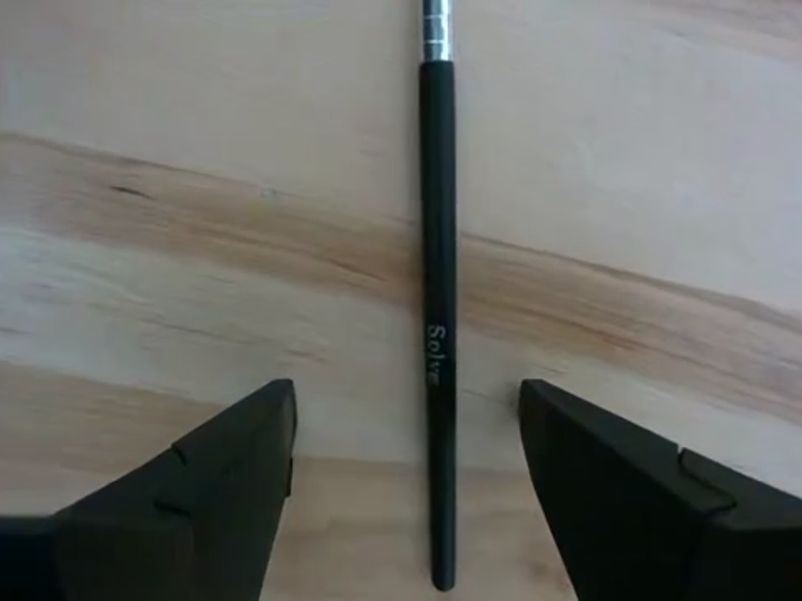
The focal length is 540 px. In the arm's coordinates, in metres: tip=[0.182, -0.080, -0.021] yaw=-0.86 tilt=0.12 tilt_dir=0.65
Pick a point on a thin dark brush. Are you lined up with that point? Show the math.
Thin dark brush: pixel (438, 301)
Where the gripper would land: (409, 392)
Gap right in the image ≈ 0.006 m
Gap up in the image ≈ 0.020 m
Image right, in the arm's axes = (cos(yaw), sin(yaw)) = (cos(-0.86), sin(-0.86)) = (0.652, -0.758)
Image up, in the arm's axes = (-sin(yaw), cos(yaw)) = (0.758, 0.652)
Move = gap right × image right + gap up × image up = 0.006 × (0.652, -0.758) + 0.020 × (0.758, 0.652) = (0.019, 0.008) m
Goal = tip + move = (0.182, -0.080) + (0.019, 0.008) = (0.201, -0.072) m
Length of the move = √(0.019² + 0.008²) = 0.021 m
Lined up (within 0.02 m)? 0.021 ≥ 0.02, so no
